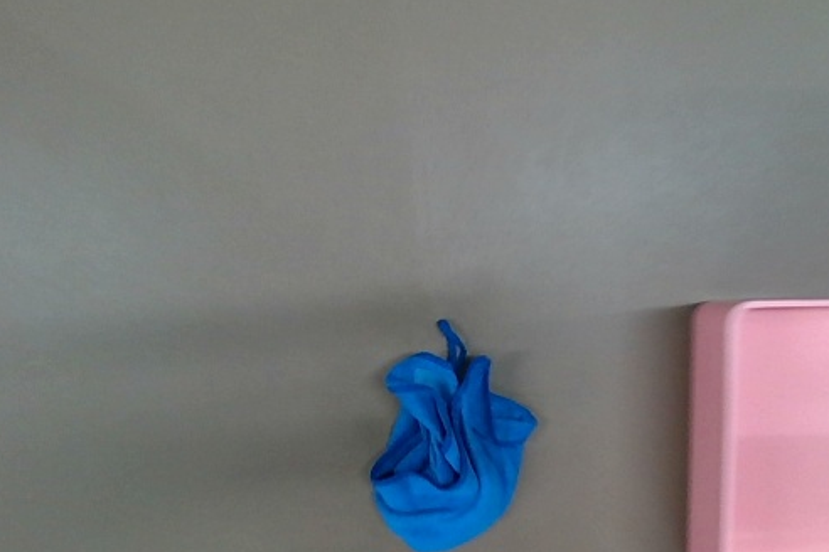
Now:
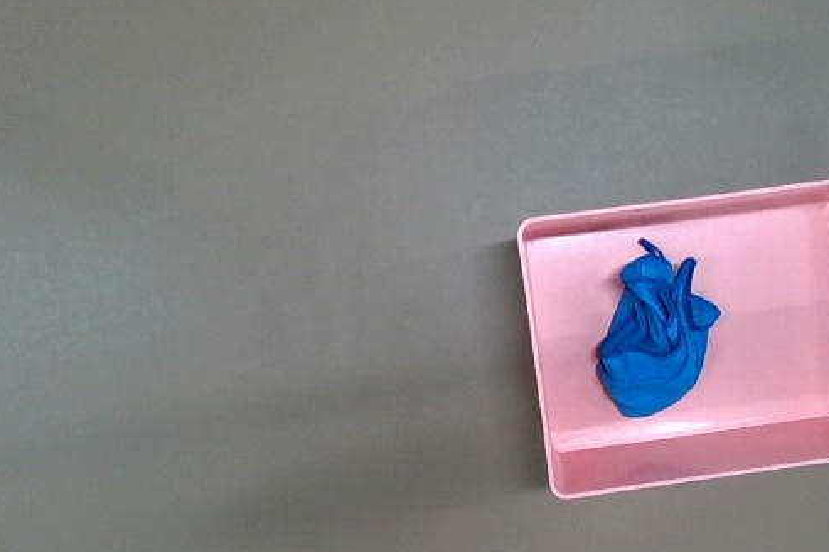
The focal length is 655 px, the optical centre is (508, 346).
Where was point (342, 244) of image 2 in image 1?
[458, 288]
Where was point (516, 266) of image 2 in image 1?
[689, 342]
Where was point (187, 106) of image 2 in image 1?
[272, 80]
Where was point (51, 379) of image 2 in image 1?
[49, 420]
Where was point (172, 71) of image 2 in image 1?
[257, 30]
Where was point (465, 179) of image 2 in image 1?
[633, 220]
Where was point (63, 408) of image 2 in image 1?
[61, 459]
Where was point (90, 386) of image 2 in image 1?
[100, 435]
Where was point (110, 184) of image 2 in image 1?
[155, 172]
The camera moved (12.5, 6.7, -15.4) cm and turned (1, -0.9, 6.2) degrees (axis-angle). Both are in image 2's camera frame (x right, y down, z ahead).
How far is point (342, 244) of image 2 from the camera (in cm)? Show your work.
Match in image 1: (458, 288)
Lens distortion: small
With the camera's turn undone = (458, 288) rotated by (-1, 0.9, -6.2) degrees = (463, 305)
Parallax in x = 463 − 342 = 121 px
Pixels from centre = 463 − 508 = -45 px
Depth = (focal length × move right − pixels from centre × move ahead) / parallax = (655 × 12.5 − (-45) × (-15.4)) / 121 = (8187.5 − 693) / 121 = 7494.5 / 121 = 61.9 cm
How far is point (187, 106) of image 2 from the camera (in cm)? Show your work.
Match in image 1: (272, 80)
Lens distortion: small
With the camera's turn undone = (272, 80) rotated by (-1, 0.9, -6.2) degrees = (259, 121)
Parallax in x = 259 − 187 = 72 px
Pixels from centre = 259 − 508 = -249 px
Depth = (focal length × move right − pixels from centre × move ahead) / parallax = (655 × 12.5 − (-249) × (-15.4)) / 72 = (8187.5 − 3834.6) / 72 = 4352.9 / 72 = 60.5 cm
